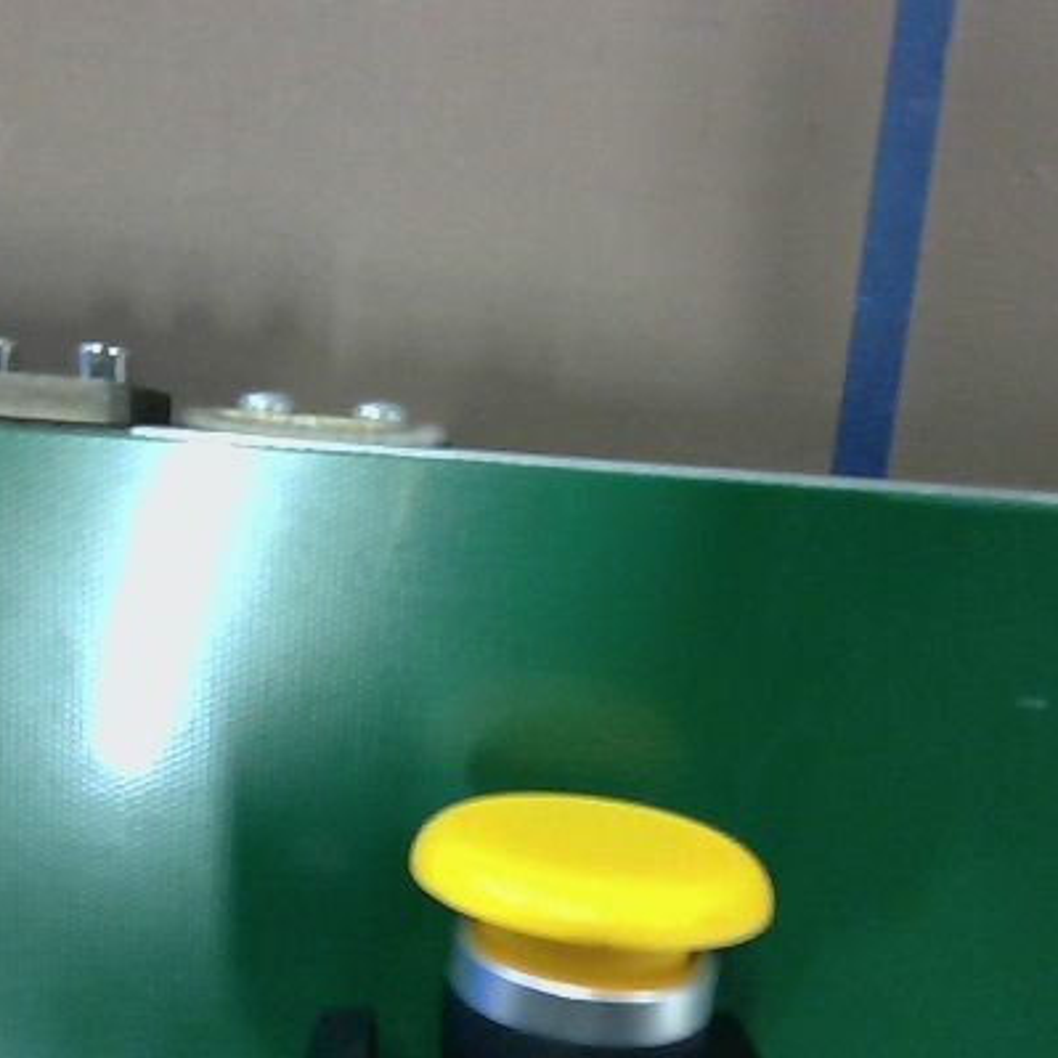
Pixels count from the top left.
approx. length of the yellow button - 4.2 cm
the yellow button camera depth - 13.8 cm
